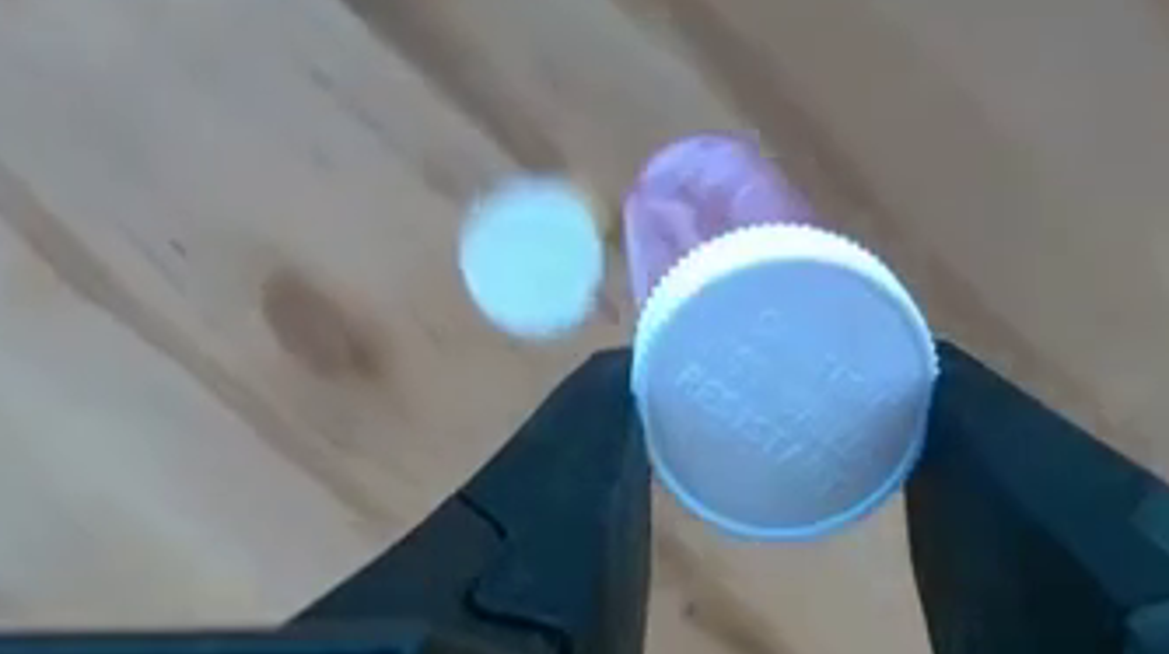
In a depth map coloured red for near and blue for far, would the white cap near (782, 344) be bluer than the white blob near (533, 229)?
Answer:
no
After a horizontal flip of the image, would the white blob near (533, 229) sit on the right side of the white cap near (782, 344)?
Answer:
yes
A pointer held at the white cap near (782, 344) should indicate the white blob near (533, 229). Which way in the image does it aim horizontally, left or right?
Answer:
left
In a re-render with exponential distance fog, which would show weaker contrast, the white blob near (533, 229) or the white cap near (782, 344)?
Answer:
the white blob
